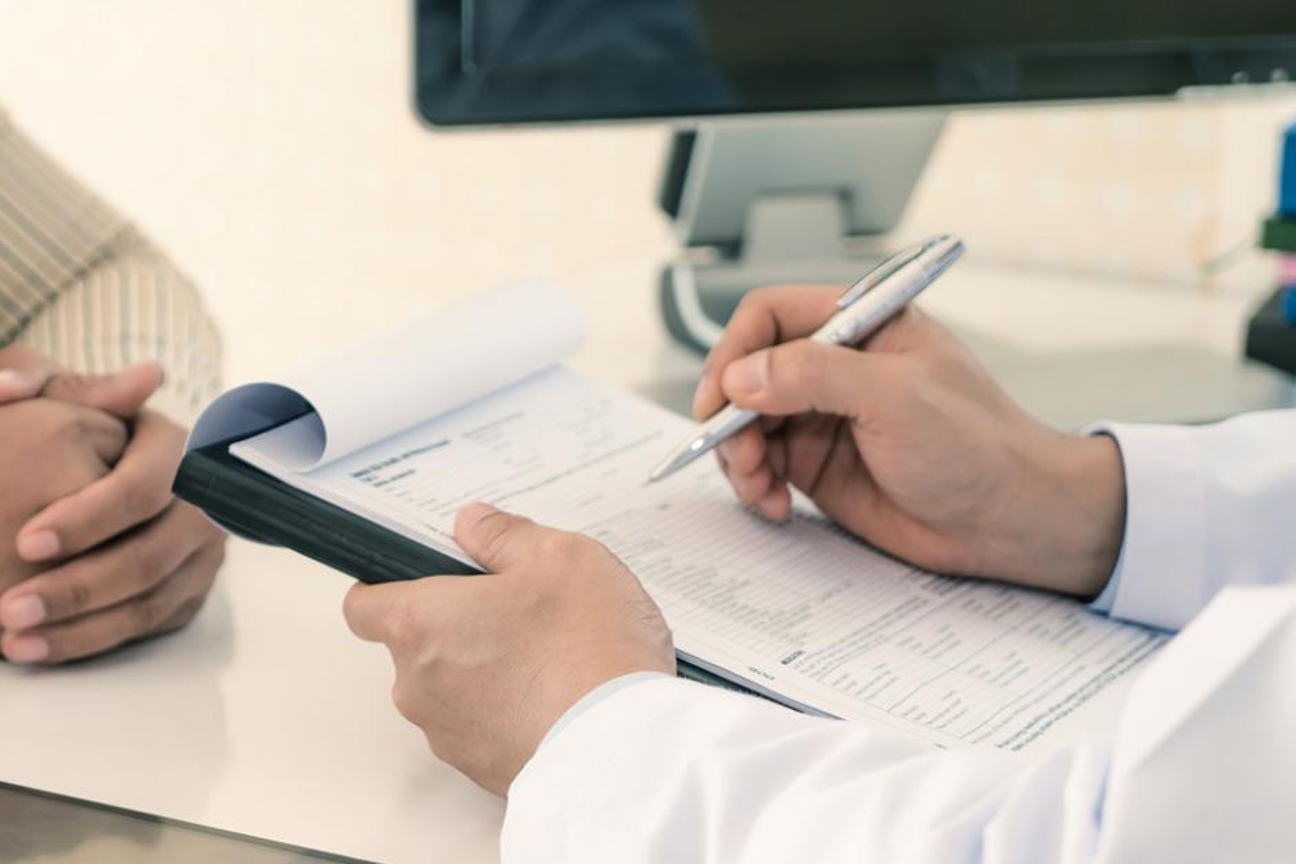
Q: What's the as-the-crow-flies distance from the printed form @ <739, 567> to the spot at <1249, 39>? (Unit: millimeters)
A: 426
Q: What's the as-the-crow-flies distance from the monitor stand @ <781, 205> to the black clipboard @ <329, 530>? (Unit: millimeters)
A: 521
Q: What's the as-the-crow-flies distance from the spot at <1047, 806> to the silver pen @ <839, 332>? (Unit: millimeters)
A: 294
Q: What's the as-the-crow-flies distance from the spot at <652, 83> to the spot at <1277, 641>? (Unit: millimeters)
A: 538
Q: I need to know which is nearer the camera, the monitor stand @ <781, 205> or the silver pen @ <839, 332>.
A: silver pen
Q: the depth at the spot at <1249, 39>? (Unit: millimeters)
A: 1103
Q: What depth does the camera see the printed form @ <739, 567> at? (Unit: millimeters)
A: 827
